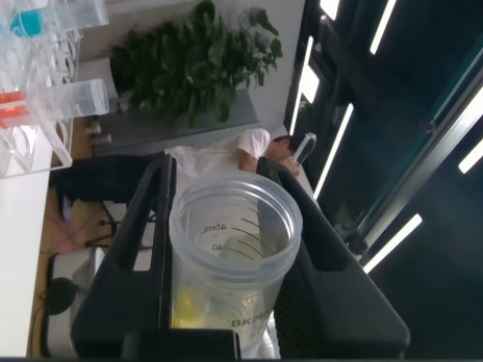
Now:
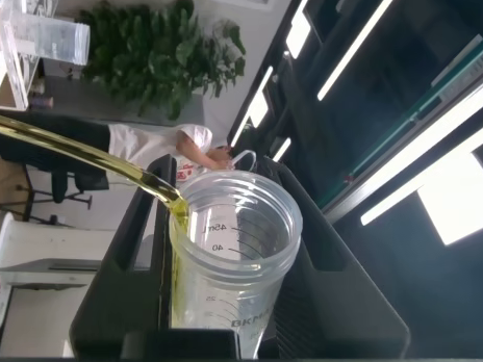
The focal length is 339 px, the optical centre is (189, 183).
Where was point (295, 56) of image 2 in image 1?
[333, 17]
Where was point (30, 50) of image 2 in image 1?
[60, 116]
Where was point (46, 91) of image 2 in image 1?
[102, 129]
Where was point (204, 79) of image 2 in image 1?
[244, 72]
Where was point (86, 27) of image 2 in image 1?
[99, 80]
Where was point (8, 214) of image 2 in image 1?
[98, 249]
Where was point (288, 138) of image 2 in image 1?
[350, 104]
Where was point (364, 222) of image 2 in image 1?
[464, 169]
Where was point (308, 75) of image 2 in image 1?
[353, 32]
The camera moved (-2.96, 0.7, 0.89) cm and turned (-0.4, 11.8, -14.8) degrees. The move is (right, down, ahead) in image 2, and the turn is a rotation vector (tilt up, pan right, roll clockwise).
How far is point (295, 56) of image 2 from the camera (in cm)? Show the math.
Same point in image 1: (333, 17)
Lens distortion: small
Corrected for the turn = (333, 17) rotated by (0.4, -11.8, 14.8) degrees = (292, 57)
Parallax in x = 292 - 295 = -3 px, too small to triangulate
Depth ≈ 455.0 cm
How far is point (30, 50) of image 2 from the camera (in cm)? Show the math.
Same point in image 1: (60, 116)
Lens distortion: small
Corrected for the turn = (60, 116) rotated by (0.4, -11.8, 14.8) degrees = (-2, 63)
Parallax in x = -2 - 30 = -32 px
Pixels from centre = -2 - 189 = -191 px
Depth = (focal length · move right - pixels from centre · move ahead) / parallax = (339 · (-2.96) - (-191) · 0.89) / (-32) = (-1003.44 - (-169.99)) / (-32) = -833.45 / (-32) = 26.0 cm
